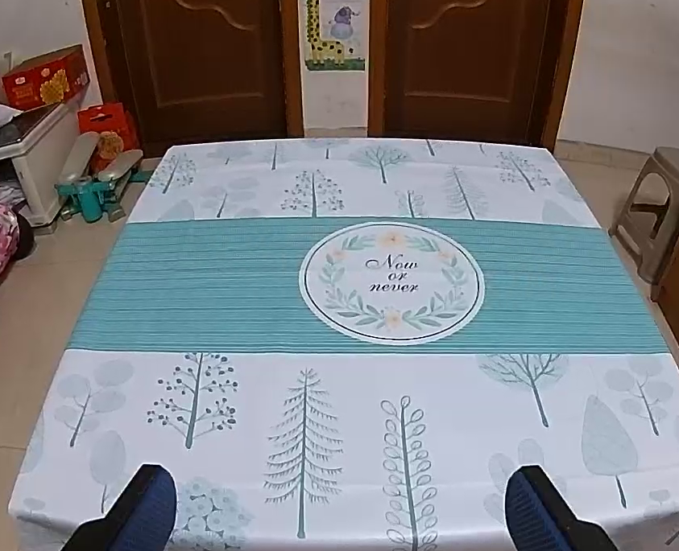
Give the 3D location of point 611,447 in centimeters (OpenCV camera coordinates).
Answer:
(24.2, 14.4, 37.0)

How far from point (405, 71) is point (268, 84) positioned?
0.63m

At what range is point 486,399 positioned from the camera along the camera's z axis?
41.5cm

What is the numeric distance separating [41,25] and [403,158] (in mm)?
1977

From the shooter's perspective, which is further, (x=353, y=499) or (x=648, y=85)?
(x=648, y=85)

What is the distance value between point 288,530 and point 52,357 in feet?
4.10

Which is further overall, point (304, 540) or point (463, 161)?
point (463, 161)

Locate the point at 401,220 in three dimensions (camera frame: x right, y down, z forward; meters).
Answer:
(0.078, -0.070, 0.619)

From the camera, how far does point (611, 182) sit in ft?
6.88

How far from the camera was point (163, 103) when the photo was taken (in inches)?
87.62

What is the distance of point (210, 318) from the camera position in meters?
0.49

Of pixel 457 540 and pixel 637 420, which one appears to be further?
pixel 637 420

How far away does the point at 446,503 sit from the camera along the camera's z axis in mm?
341

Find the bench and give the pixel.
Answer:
(666, 188)

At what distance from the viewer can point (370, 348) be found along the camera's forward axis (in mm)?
461

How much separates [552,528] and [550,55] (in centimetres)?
239.0

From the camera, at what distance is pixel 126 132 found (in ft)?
6.60

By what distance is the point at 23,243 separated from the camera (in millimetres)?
1610
